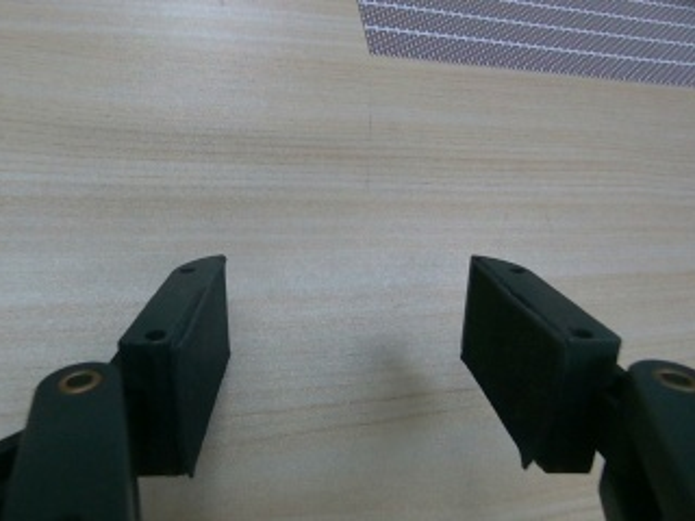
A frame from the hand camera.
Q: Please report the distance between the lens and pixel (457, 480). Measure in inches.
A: 4.4in.
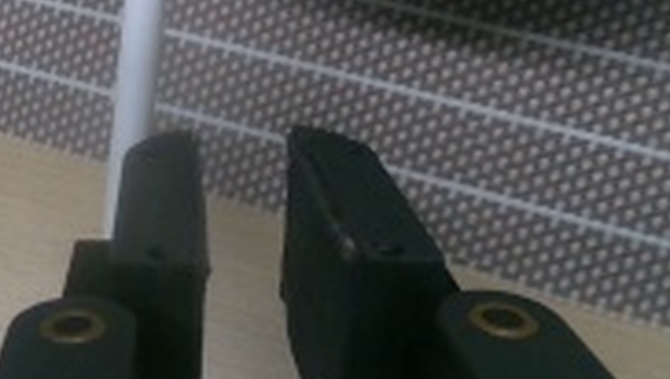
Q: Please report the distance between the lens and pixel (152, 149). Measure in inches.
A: 3.6in.
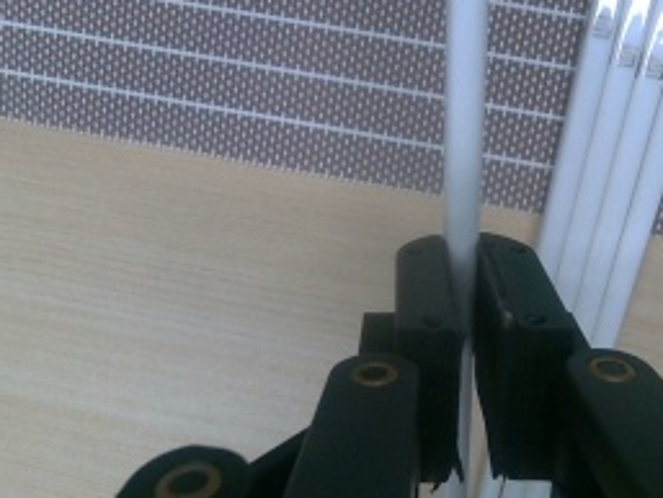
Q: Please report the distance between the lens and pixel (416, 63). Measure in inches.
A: 5.7in.
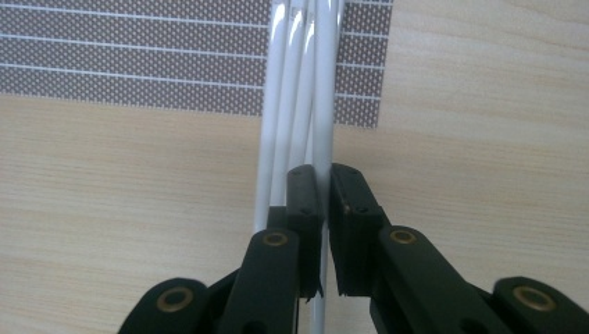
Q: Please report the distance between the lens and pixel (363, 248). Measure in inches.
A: 3.0in.
